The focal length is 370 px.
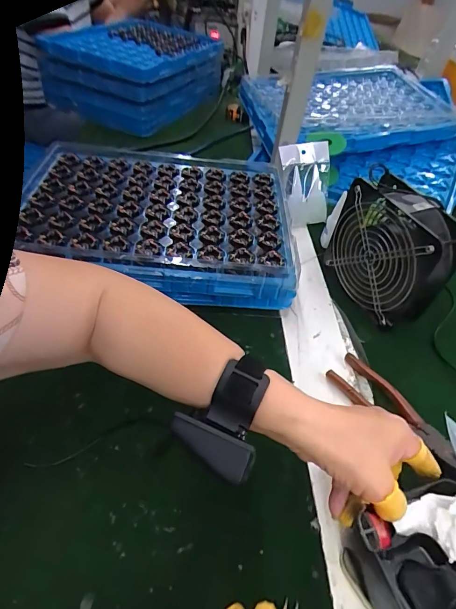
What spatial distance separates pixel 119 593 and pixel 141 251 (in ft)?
1.077

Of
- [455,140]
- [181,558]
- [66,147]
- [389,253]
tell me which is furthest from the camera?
[455,140]

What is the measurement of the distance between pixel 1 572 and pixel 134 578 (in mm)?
100

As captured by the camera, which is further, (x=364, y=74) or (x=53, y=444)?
(x=364, y=74)

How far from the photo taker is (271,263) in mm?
459

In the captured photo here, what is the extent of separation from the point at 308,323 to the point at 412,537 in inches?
10.14

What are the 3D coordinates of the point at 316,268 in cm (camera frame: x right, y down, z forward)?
(13.5, -5.4, 56.4)

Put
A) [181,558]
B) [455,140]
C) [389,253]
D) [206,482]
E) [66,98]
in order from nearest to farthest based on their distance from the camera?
1. [181,558]
2. [206,482]
3. [389,253]
4. [455,140]
5. [66,98]

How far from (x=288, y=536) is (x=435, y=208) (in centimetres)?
37.4

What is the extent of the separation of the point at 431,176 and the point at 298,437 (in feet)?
2.034

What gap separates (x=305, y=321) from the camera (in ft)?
1.619

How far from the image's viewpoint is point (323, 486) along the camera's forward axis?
0.350m

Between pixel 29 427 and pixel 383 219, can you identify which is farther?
pixel 383 219

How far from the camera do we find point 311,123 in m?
0.676

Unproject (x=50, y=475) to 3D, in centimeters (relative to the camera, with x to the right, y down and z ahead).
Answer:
(-15.9, 15.3, 33.1)

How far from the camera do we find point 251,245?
0.481 meters

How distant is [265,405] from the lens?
0.896ft

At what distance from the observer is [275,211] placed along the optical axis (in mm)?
527

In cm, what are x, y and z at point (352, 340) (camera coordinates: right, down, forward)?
(15.8, 4.5, 47.0)

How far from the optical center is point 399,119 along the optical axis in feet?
2.315

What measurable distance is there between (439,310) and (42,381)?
491mm

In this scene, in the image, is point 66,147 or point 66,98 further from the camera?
point 66,98

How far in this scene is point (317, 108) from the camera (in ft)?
2.396
